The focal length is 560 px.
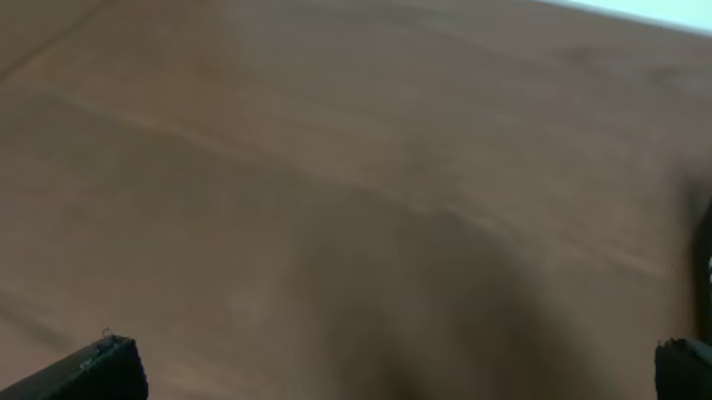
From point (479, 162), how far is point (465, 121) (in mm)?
51

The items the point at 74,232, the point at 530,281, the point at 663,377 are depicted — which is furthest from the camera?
the point at 74,232

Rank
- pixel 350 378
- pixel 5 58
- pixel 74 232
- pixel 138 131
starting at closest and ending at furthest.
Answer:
pixel 350 378, pixel 74 232, pixel 138 131, pixel 5 58

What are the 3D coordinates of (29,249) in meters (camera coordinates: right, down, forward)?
(-0.242, 0.036, 0.431)

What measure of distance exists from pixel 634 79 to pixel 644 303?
25.8 centimetres

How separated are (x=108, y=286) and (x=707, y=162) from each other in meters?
0.492

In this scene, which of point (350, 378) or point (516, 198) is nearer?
point (350, 378)

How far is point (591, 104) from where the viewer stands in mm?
508

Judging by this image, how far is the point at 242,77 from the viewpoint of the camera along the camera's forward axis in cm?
55.2

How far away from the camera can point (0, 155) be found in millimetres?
493

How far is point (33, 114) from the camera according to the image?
526 mm

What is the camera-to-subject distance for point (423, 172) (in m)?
0.464

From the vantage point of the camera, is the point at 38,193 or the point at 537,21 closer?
the point at 38,193

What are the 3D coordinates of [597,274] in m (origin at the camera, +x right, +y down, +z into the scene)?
(0.176, 0.055, 0.394)

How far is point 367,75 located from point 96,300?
31.0 centimetres

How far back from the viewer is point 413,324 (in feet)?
1.238

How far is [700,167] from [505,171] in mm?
170

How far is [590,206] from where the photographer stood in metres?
0.433

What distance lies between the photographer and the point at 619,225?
1.380 ft

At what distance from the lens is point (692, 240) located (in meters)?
0.408

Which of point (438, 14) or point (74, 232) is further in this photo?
point (438, 14)

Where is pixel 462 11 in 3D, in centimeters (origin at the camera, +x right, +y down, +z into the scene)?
(12.2, -21.6, 61.6)

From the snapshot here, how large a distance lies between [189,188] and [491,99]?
11.18 inches
